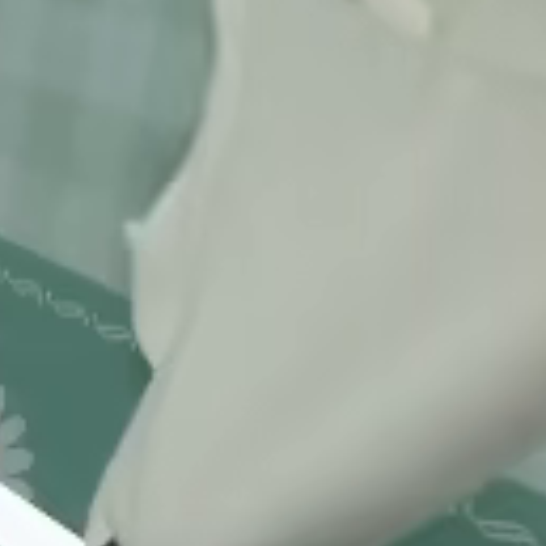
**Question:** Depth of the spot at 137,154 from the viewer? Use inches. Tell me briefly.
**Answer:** Around 18.1 inches.

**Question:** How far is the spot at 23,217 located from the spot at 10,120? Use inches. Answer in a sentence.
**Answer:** I get 2.1 inches.

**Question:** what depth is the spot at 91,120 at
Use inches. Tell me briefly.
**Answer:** Somewhere near 18.9 inches.

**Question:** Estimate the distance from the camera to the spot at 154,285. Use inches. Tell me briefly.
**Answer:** Maybe 17.8 inches.

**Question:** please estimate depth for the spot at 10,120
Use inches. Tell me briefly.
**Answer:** Looks like 20.4 inches.

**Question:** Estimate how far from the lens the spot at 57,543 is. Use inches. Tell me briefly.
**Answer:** About 19.7 inches.

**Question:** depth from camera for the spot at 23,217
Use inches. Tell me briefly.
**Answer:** Maybe 20.2 inches.

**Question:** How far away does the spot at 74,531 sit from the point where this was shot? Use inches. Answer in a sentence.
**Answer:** Its depth is about 19.4 inches.

